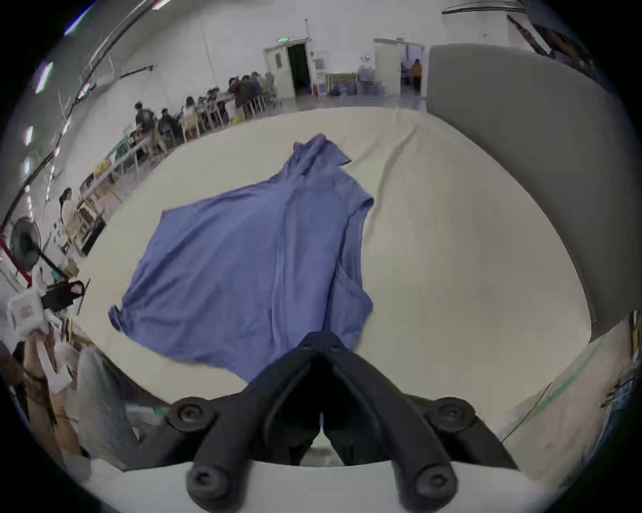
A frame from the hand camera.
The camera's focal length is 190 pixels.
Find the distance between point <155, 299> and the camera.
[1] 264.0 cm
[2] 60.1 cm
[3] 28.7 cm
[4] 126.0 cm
3
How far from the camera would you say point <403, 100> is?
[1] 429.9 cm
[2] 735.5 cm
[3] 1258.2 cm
1
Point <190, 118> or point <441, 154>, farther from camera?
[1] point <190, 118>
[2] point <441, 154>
1
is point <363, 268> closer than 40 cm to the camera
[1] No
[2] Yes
2
